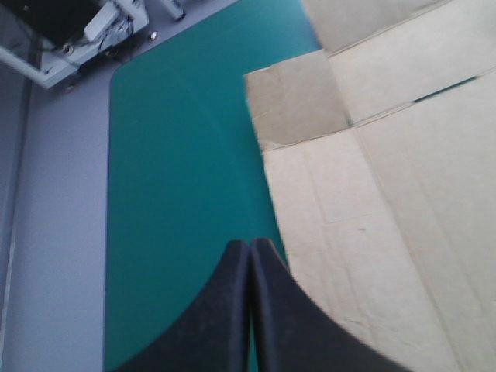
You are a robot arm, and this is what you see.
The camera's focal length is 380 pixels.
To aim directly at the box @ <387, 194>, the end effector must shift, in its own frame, down.
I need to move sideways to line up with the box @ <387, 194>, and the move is 12.7 centimetres right.
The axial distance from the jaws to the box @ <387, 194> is 20.8 centimetres.
